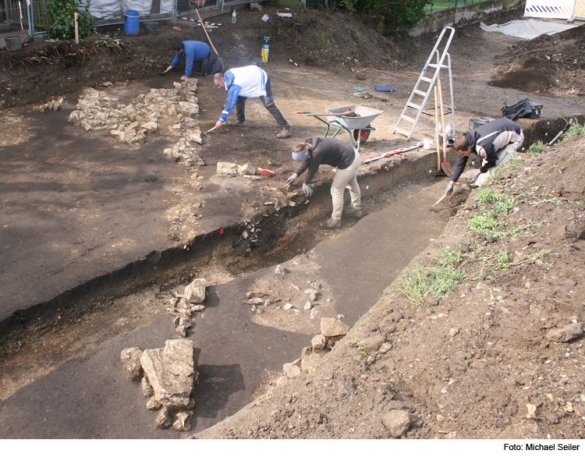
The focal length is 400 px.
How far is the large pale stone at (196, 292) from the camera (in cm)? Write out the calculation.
Edges: (195, 278), (195, 304)
Physical size: about 29.6 cm
Size in pixels = 304 - 278 = 26 px
Distance from the camera = focal length * physical size / size in pixels = 400 * 29.6 / 26 = 455.4 cm
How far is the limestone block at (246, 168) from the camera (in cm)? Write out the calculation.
Edges: (238, 168), (255, 169)
Physical size: about 30.7 cm
Size in pixels = sqrt((255 - 238)^2 + (169 - 168)^2) = 17 px
Distance from the camera = focal length * physical size / size in pixels = 400 * 30.7 / 17 = 722.4 cm
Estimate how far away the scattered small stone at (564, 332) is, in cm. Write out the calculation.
Edges: (545, 337), (583, 326)
Physical size: about 28.9 cm
Size in pixels = sqrt((583 - 545)^2 + (337 - 326)^2) = 40 px
Distance from the camera = focal length * physical size / size in pixels = 400 * 28.9 / 40 = 289.0 cm
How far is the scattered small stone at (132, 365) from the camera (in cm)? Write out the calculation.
Edges: (132, 347), (131, 380)
Physical size: about 30.6 cm
Size in pixels = sqrt((132 - 131)^2 + (380 - 347)^2) = 33 px
Distance from the camera = focal length * physical size / size in pixels = 400 * 30.6 / 33 = 370.9 cm
